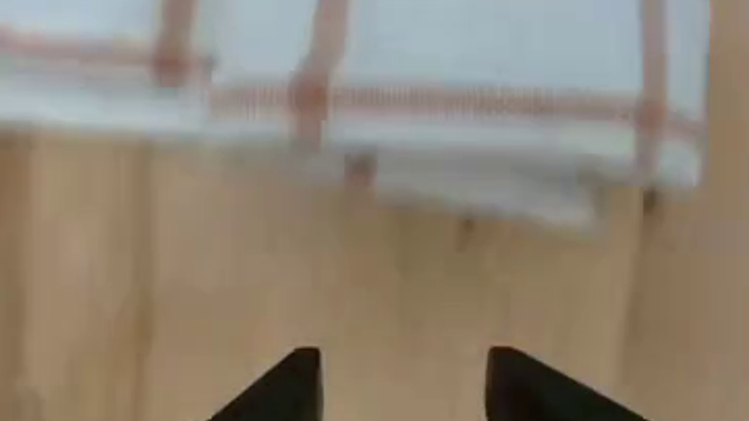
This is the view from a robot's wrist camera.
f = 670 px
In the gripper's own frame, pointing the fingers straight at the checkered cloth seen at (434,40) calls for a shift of 9 millimetres right and 52 millimetres up.
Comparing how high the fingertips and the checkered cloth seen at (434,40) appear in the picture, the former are lower.
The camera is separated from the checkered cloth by 157 millimetres.
